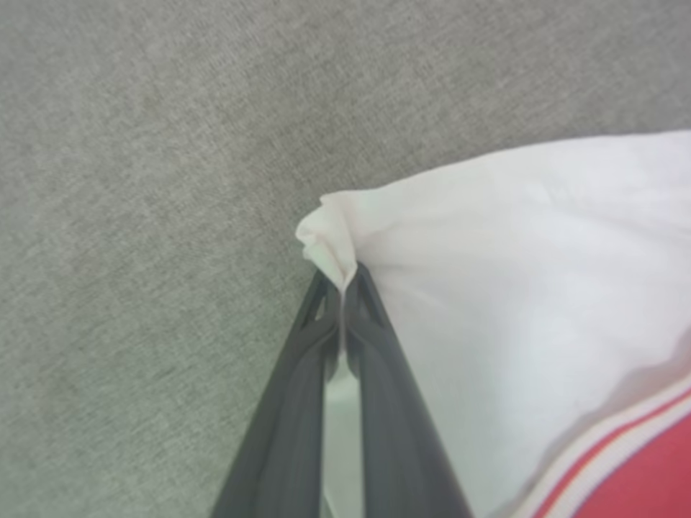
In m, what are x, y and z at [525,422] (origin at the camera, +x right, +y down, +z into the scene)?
(0.054, 0.049, 0.104)

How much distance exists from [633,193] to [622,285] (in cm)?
2.8

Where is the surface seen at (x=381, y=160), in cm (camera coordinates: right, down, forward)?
(1.0, -2.9, 10.2)

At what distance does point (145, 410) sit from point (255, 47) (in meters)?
0.12

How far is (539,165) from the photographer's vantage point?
3.91 inches

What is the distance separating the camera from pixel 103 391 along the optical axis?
11.1 cm

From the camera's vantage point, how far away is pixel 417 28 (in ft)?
0.32

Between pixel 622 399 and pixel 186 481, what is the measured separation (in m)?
0.14

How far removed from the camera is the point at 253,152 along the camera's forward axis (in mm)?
104

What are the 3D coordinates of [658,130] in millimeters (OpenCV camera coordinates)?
(93, -38, 97)

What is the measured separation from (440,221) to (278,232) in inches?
1.87

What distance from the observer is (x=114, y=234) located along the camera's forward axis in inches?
4.24

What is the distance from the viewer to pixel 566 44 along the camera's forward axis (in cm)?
9.7

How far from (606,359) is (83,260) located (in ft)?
0.53

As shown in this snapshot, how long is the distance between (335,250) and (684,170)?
0.11 metres

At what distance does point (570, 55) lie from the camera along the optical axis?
3.82 inches

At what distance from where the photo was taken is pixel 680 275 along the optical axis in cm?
9.8

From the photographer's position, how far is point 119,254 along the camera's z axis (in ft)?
0.35
